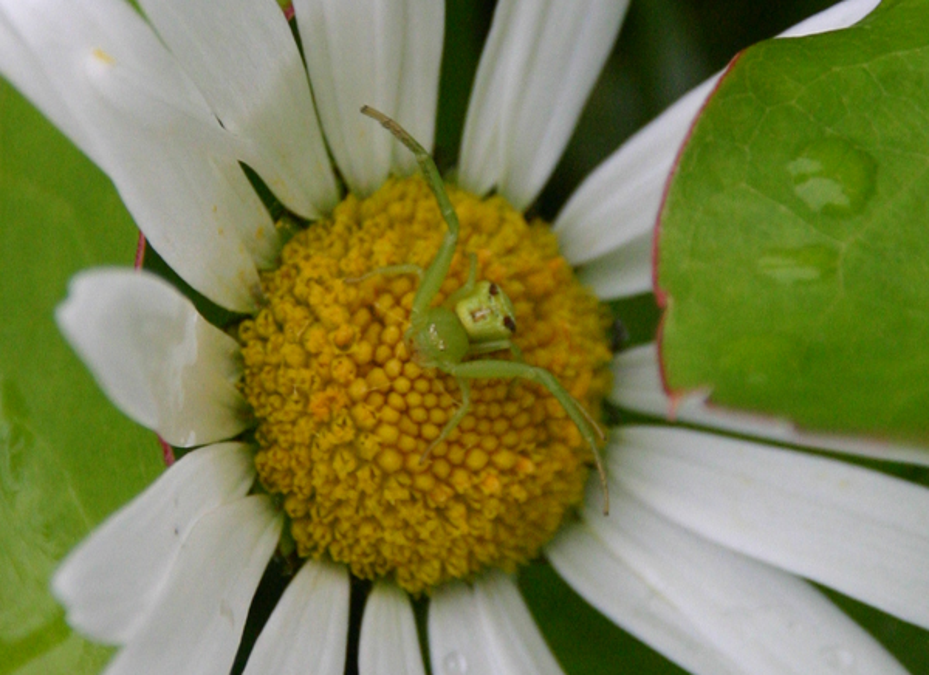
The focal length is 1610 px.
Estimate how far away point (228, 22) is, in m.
0.058
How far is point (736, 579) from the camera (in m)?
0.065
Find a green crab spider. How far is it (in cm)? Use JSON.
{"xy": [469, 319], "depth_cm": 6.4}
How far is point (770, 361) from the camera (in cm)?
5.0
